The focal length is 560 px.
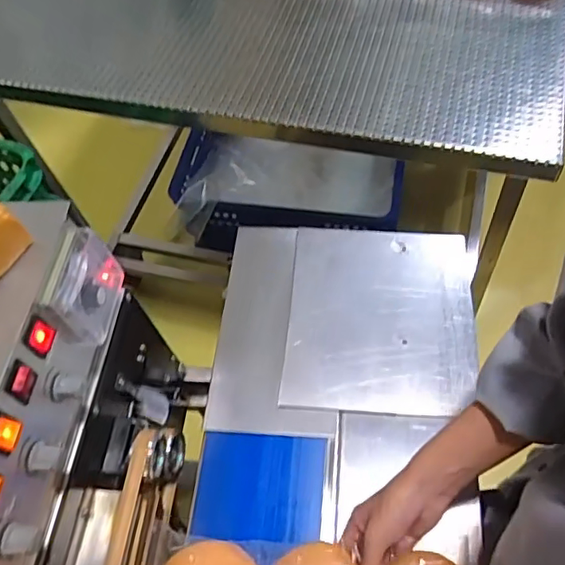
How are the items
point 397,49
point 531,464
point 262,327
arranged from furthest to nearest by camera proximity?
point 397,49
point 262,327
point 531,464

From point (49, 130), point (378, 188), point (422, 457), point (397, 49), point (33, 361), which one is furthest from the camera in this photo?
point (378, 188)

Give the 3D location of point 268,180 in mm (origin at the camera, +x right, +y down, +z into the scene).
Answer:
(-42, -300, 1629)

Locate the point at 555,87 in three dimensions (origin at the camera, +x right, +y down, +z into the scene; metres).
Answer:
(0.392, -0.281, 0.765)

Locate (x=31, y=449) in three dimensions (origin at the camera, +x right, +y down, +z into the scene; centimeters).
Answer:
(-19.3, 12.8, 45.3)

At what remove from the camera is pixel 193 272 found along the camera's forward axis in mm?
1502

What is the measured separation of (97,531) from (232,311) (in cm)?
28.8

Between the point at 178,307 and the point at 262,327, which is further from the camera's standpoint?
the point at 178,307

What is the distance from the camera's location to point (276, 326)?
72.1 cm

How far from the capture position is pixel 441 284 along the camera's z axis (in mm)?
715

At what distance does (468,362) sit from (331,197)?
38.44 inches

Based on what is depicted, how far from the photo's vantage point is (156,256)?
156.3cm

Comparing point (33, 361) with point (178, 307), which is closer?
point (33, 361)

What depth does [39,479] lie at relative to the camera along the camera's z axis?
1.497 ft

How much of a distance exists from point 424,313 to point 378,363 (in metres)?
0.090

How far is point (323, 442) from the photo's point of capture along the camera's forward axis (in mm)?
631

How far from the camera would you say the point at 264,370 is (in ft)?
2.240

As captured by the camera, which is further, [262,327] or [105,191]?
[105,191]

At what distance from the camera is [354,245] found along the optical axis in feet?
2.464

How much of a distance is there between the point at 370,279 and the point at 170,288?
3.157 ft

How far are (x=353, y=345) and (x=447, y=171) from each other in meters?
0.753

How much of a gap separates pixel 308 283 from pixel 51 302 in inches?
12.86

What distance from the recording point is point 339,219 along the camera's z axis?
1.431 m
